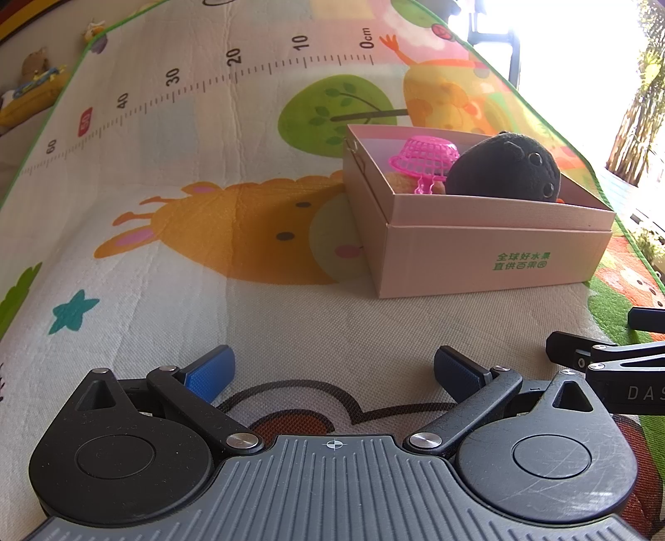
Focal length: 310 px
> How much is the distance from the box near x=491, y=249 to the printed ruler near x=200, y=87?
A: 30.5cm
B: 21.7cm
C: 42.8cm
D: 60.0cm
C
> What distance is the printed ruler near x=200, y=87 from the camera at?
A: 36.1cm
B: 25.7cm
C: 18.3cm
A
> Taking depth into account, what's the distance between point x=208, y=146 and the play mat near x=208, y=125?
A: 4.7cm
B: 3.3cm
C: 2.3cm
B
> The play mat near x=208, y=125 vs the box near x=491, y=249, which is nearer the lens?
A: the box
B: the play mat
A
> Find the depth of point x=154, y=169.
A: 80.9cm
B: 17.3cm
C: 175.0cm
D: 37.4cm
D
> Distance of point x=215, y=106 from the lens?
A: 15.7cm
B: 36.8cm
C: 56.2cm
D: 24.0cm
B
